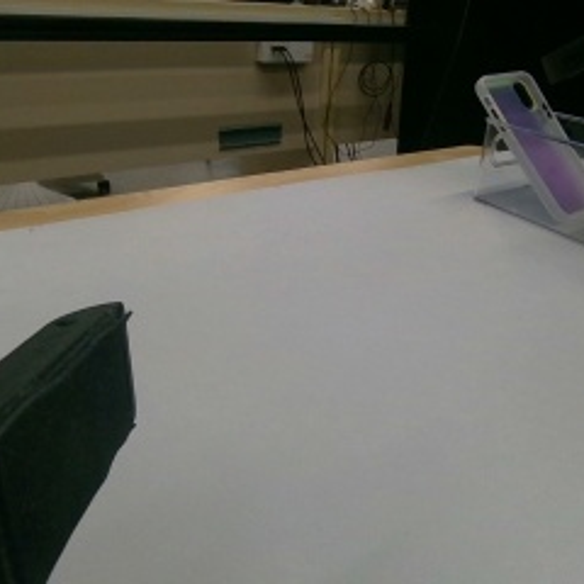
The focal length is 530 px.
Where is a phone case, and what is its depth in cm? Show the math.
Pixel: (519, 115)
Opposite edges: (495, 75), (583, 218)
Apparent size = sqrt((583 - 495)^2 + (218 - 75)^2) = 168 px
Physical size: about 15.1 cm
Depth = focal length * physical size / apparent size = 530 * 15.1 / 168 = 47.6 cm
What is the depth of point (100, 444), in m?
0.083
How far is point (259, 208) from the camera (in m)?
0.439
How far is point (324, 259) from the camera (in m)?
0.364
